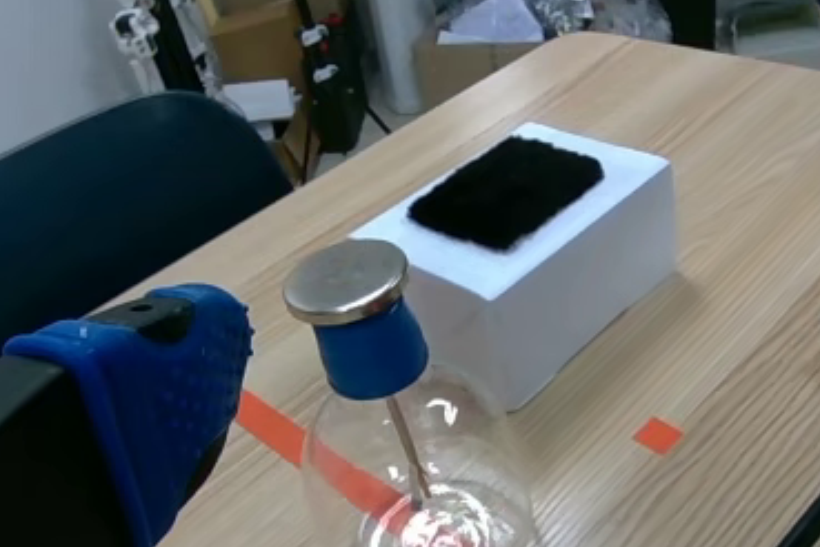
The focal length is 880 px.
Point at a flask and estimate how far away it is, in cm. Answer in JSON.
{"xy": [414, 481], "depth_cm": 34.3}
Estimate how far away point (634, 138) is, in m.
0.703
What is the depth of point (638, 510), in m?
0.414
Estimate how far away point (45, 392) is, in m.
0.081
